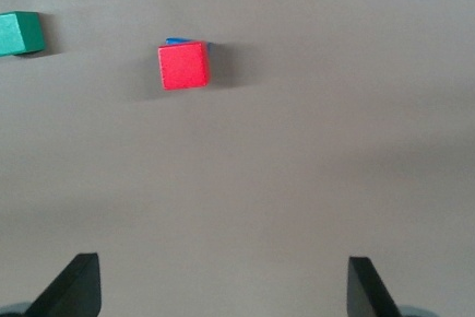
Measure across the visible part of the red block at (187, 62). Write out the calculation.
Real size ~ 5.5 cm
Endpoints: (159, 65), (208, 61)
Size in pixels = sqrt((208 - 159)**2 + (65 - 61)**2) = 49 px
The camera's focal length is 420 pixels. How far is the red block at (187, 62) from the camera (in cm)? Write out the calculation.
Distance = focal length * real size / size in pixels = 420 * 5.5 / 49 = 47.1 cm
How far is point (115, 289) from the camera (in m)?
0.639
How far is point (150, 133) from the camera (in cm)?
58.8
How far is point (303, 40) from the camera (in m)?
0.562
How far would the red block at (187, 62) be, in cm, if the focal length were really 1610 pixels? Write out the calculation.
Distance = focal length * real size / size in pixels = 1610 * 5.5 / 49 = 180.7 cm
